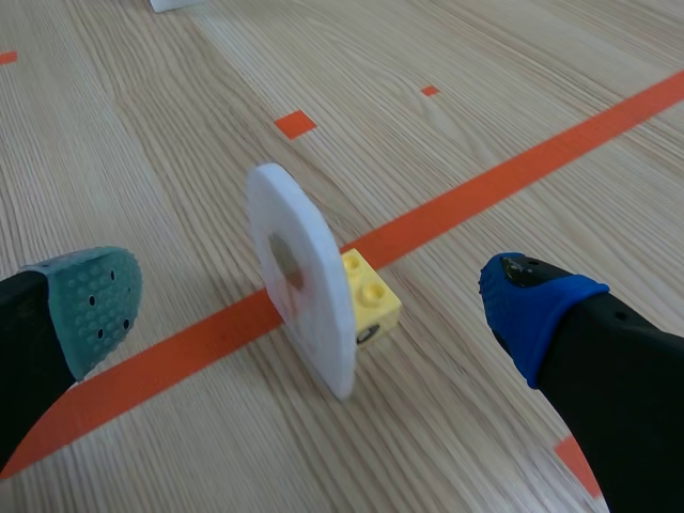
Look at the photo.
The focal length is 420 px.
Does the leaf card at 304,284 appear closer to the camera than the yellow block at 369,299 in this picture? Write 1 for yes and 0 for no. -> 1
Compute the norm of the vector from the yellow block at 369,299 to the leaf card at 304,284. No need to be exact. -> 4 centimeters
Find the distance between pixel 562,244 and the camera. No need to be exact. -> 20 centimeters
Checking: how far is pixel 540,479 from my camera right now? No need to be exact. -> 14 centimeters
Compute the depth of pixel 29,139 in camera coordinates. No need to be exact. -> 24 centimeters
